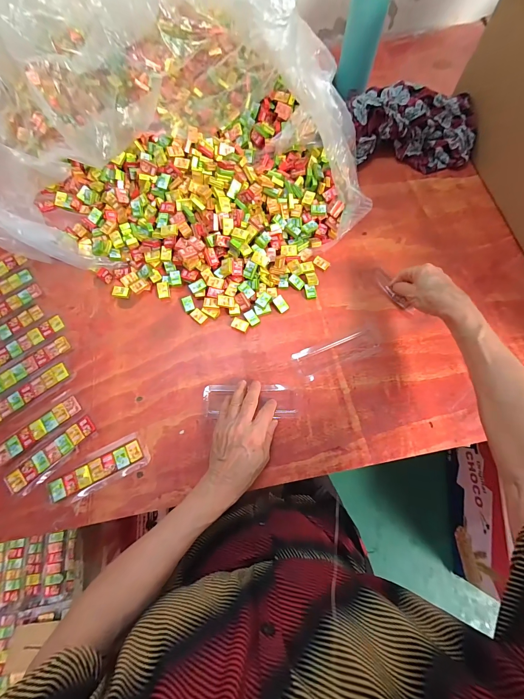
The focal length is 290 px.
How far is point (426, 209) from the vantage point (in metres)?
0.532

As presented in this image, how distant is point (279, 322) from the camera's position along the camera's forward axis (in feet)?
1.504

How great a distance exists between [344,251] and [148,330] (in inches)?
13.74

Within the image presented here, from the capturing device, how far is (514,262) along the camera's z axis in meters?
0.493

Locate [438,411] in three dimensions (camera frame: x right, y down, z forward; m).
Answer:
(0.249, 0.087, 0.412)

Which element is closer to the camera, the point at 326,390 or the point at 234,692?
the point at 234,692

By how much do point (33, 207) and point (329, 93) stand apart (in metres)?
0.532

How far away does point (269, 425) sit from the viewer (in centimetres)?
38.3

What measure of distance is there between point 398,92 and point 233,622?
80.2 centimetres

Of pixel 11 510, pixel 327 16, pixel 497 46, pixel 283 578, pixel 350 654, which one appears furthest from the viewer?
pixel 327 16

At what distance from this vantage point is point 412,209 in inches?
21.00

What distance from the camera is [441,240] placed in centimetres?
50.7

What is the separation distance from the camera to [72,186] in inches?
20.63

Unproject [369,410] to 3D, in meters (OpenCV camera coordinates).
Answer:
(0.153, 0.086, 0.414)

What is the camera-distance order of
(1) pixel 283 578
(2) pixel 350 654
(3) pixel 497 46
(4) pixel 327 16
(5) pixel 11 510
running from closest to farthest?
1. (2) pixel 350 654
2. (1) pixel 283 578
3. (5) pixel 11 510
4. (3) pixel 497 46
5. (4) pixel 327 16

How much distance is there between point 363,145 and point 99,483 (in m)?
0.707

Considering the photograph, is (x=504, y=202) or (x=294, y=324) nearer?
(x=294, y=324)

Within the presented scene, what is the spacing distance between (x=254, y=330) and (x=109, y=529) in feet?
1.510

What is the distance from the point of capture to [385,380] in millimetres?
426

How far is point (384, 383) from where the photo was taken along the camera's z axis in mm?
425

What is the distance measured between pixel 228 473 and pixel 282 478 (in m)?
0.078

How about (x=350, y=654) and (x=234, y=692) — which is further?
(x=350, y=654)

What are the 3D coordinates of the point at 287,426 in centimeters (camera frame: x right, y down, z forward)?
(3.6, 10.8, 40.8)
